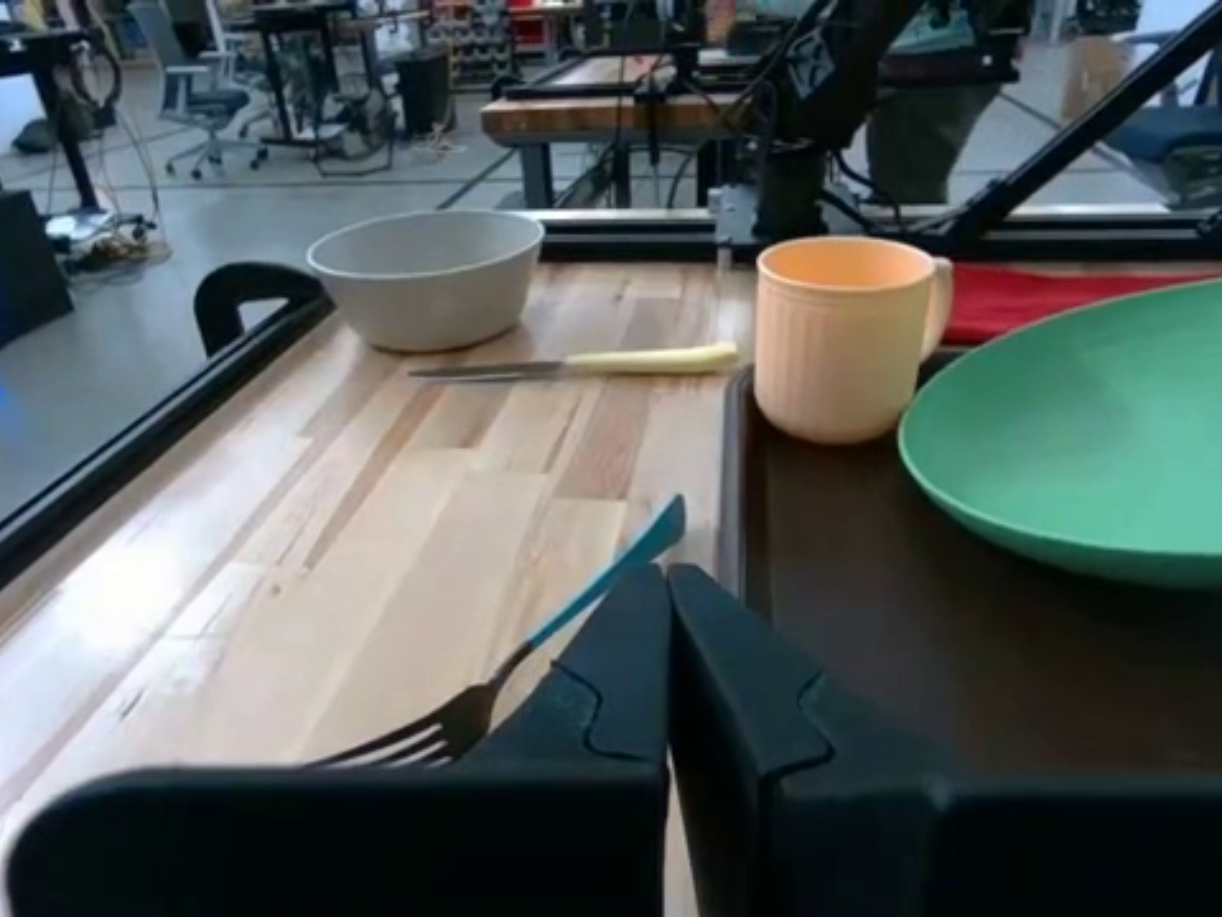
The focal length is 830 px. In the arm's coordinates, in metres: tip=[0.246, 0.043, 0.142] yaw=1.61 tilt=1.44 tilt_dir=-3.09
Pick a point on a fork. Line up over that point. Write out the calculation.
Fork: at (444, 734)
Where the gripper would land: below the image
Error right in the image ~ -0.073 m
Error up in the image ~ 0.115 m
Image right, in the arm's axes = (cos(yaw), sin(yaw)) = (cos(1.61), sin(1.61)) = (-0.039, 0.999)
Image up, in the arm's axes = (-sin(yaw), cos(yaw)) = (-0.999, -0.039)
Move = error right * image right + error up * image up = -0.073 * (-0.039, 0.999) + 0.115 * (-0.999, -0.039) = (-0.112, -0.077) m
Target = tip + move = (0.246, 0.043) + (-0.112, -0.077) = (0.134, -0.034) m
Distance to move = sqrt((-0.112)**2 + (-0.077)**2) = 0.136 m
Already lined up (within 0.02 m)? 0.136 >= 0.02, so no
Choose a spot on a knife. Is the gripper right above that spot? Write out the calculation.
Knife: at (691, 360)
Where the gripper would land: below the image
Error right in the image ~ 0.039 m
Error up in the image ~ 0.409 m
Image right, in the arm's axes = (cos(yaw), sin(yaw)) = (cos(1.61), sin(1.61)) = (-0.039, 0.999)
Image up, in the arm's axes = (-sin(yaw), cos(yaw)) = (-0.999, -0.039)
Move = error right * image right + error up * image up = 0.039 * (-0.039, 0.999) + 0.409 * (-0.999, -0.039) = (-0.410, 0.023) m
Target = tip + move = (0.246, 0.043) + (-0.410, 0.023) = (-0.164, 0.066) m
Distance to move = sqrt((-0.410)**2 + 0.023**2) = 0.411 m
Lined up (within 0.02 m)? 0.411 >= 0.02, so no
